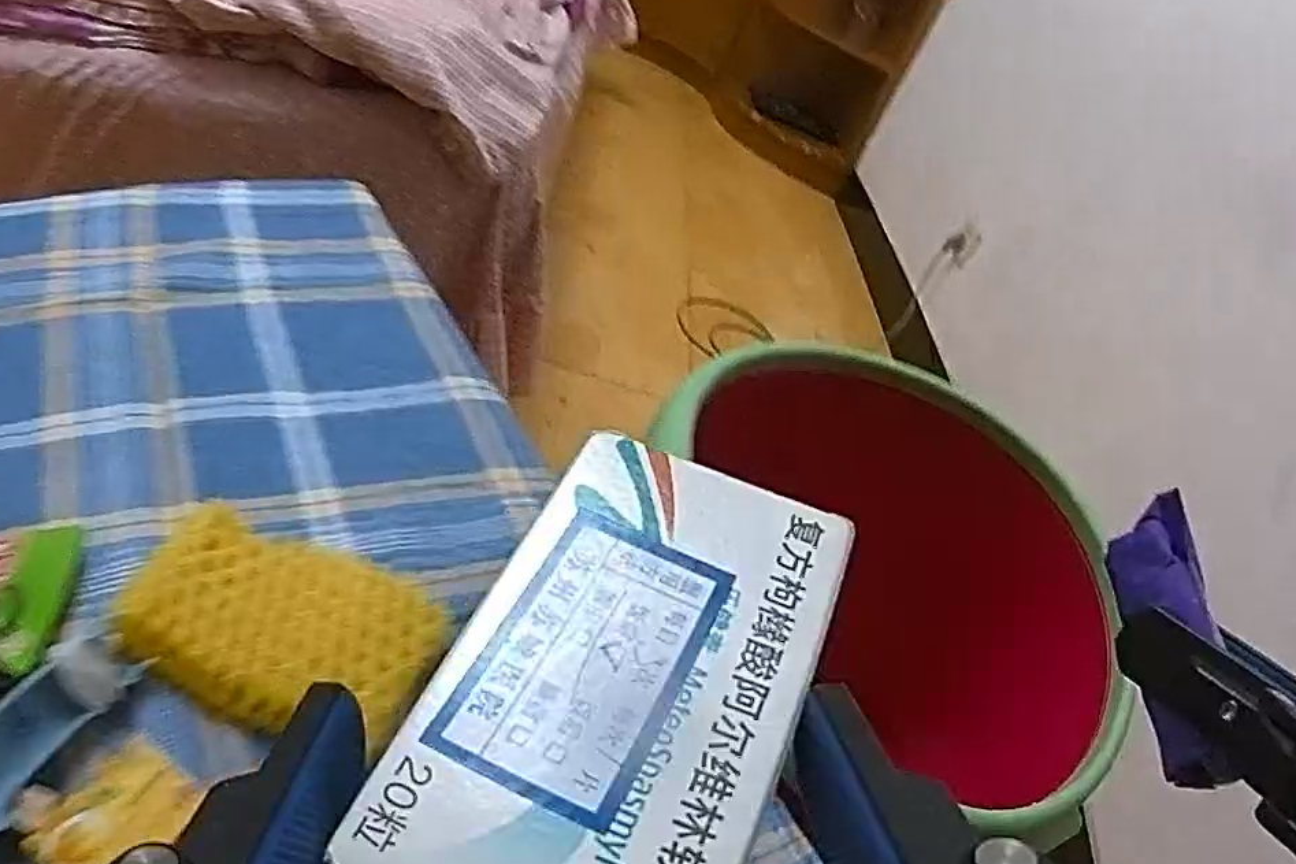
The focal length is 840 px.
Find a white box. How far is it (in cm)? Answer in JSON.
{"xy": [593, 755], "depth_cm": 10.4}
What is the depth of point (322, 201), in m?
0.388
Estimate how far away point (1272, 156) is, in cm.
77.1
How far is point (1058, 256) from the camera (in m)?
1.252
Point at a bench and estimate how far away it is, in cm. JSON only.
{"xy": [52, 344], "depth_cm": 26.5}
